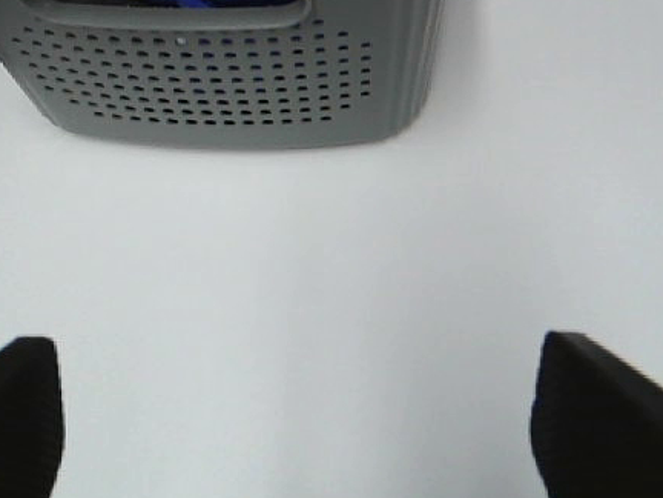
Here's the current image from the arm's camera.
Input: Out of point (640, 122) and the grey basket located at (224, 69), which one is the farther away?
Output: Point (640, 122).
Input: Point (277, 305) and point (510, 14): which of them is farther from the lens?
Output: Point (510, 14).
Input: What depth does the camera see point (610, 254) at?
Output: 39.2cm.
